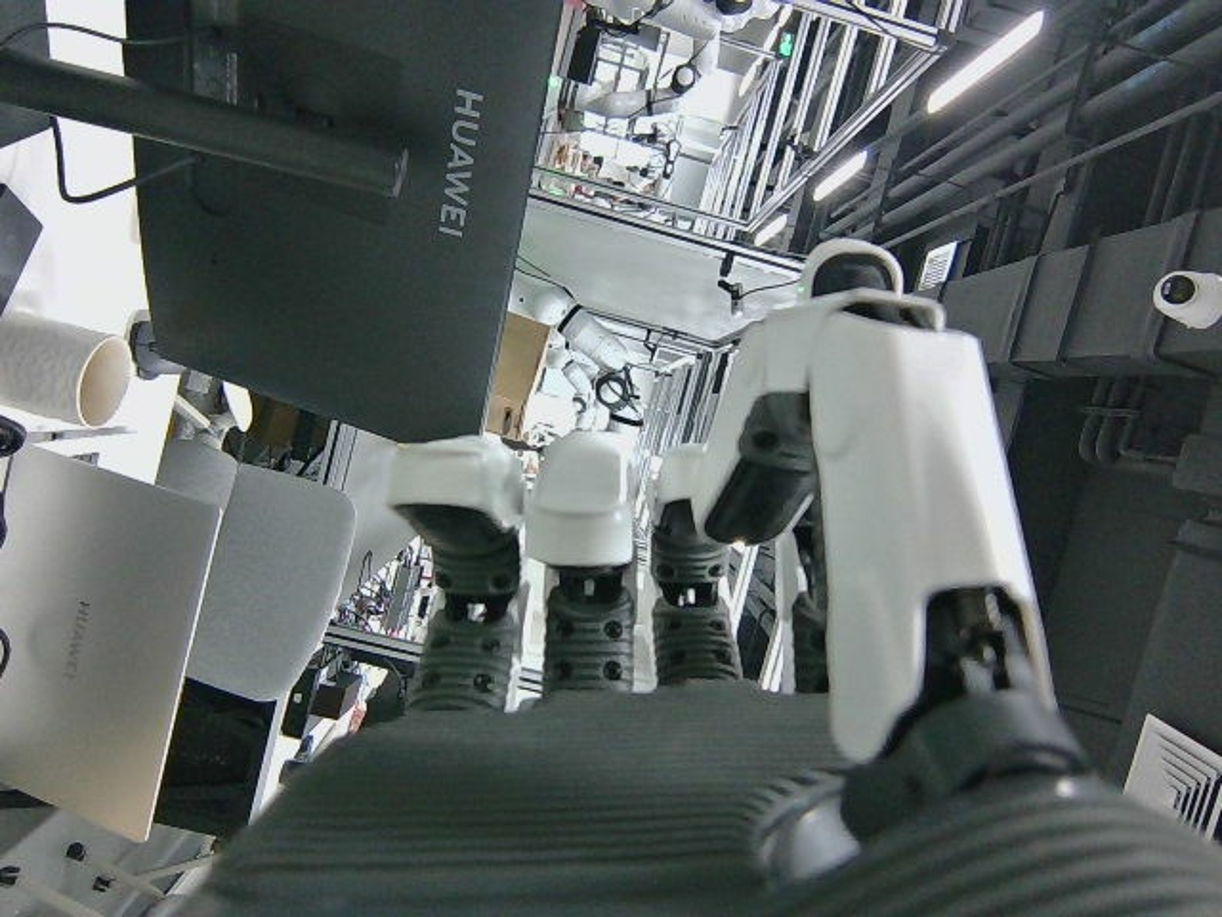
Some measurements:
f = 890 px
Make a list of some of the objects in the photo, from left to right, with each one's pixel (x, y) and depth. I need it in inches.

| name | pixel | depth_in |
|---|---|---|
| white paper cup | [52, 369] | 28.7 |
| silver Huawei laptop | [104, 574] | 31.2 |
| grey chair | [285, 543] | 68.4 |
| black Huawei monitor | [377, 312] | 28.5 |

